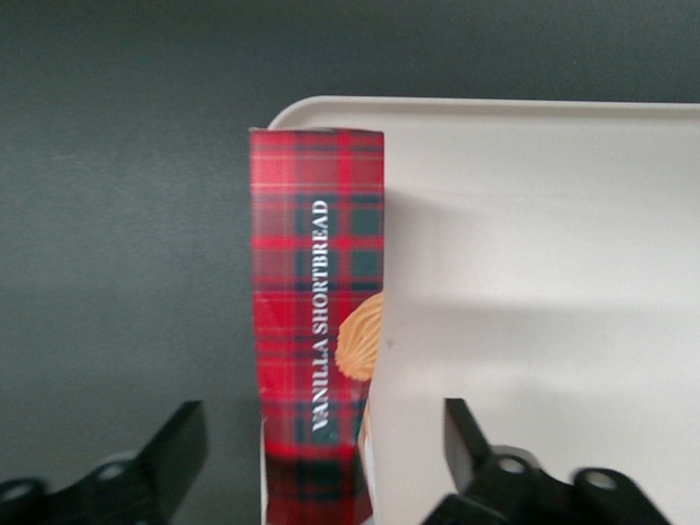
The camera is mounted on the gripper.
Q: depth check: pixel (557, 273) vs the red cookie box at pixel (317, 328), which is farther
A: pixel (557, 273)
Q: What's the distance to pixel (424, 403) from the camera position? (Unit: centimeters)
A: 22.8 centimeters
